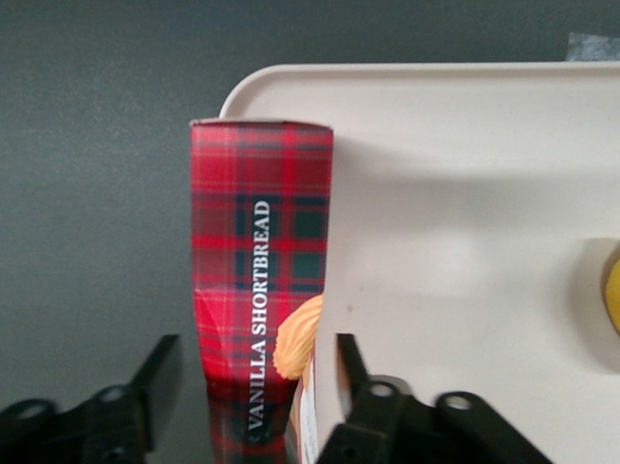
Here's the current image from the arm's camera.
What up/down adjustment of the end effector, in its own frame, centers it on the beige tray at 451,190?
up by 5.6 centimetres
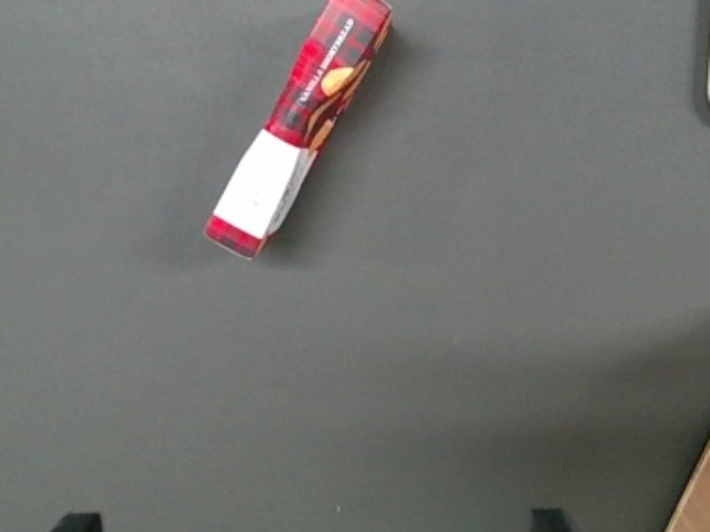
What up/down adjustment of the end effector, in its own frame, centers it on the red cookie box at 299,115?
up by 11.0 centimetres
